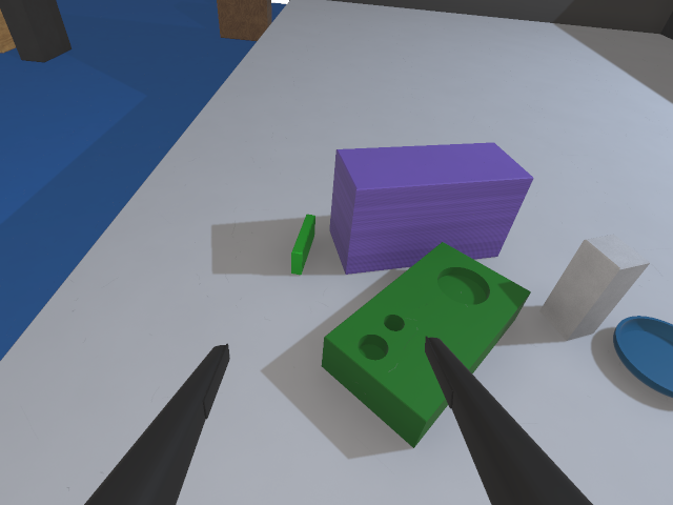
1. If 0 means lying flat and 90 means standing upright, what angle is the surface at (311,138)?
0 deg
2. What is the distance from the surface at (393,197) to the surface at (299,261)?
3.6 inches
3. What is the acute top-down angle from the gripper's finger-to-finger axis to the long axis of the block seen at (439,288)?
44 deg
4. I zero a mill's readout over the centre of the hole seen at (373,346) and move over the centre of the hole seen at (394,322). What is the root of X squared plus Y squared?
1.0 inches
